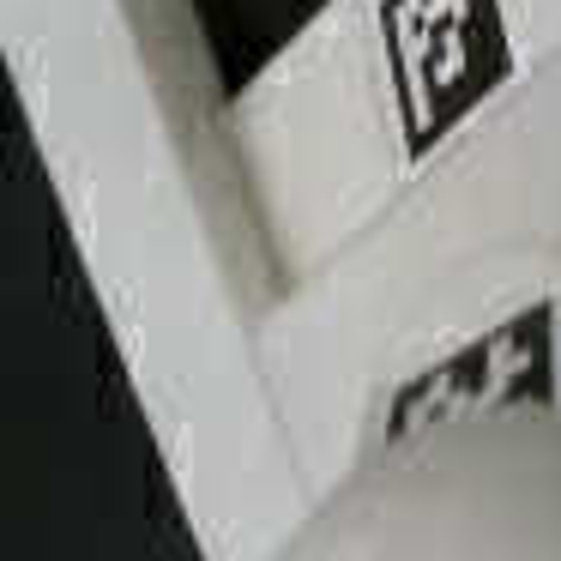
camera-to-pixel column 214, row 413 distance	6.8 inches
Euclidean pixel column 153, row 485–pixel column 226, row 208	2.1 inches
deeper object, pixel column 226, row 208 vs pixel column 322, row 346	Pixel column 226, row 208
